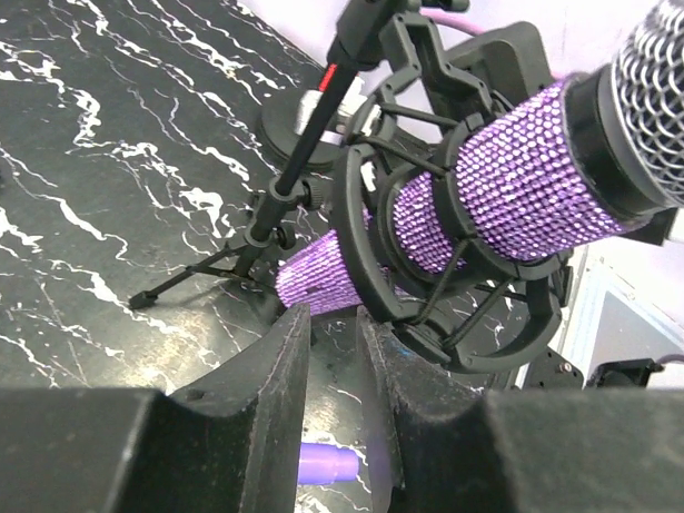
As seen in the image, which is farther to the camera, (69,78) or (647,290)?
(647,290)

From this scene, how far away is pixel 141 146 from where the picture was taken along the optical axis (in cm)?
42.4

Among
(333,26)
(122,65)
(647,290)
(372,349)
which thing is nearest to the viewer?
(372,349)

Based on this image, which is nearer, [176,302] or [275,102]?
[176,302]

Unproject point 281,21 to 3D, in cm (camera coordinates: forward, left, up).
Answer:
(56.4, 7.8, 30.4)

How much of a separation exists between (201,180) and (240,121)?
91 millimetres

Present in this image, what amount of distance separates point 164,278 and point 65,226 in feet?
0.305

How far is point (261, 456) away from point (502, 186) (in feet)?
0.431

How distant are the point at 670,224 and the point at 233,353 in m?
0.325

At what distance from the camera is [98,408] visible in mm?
33

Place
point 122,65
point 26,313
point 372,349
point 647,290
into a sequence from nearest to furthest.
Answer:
point 372,349
point 26,313
point 122,65
point 647,290

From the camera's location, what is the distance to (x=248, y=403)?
0.066m

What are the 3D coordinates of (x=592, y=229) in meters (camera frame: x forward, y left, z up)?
(0.158, -0.091, 0.010)

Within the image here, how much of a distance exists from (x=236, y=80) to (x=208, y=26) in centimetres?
8.3

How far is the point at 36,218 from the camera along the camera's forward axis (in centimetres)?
36.1

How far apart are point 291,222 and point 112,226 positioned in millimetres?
168

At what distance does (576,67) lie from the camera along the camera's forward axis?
452 millimetres

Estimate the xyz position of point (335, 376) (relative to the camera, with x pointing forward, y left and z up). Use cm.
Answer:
(40.7, 0.6, -11.2)

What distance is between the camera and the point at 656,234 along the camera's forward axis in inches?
9.29

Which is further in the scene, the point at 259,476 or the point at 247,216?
the point at 247,216

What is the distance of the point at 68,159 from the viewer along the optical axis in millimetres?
391

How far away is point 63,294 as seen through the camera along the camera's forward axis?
1.137ft

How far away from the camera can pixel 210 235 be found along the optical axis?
415 mm
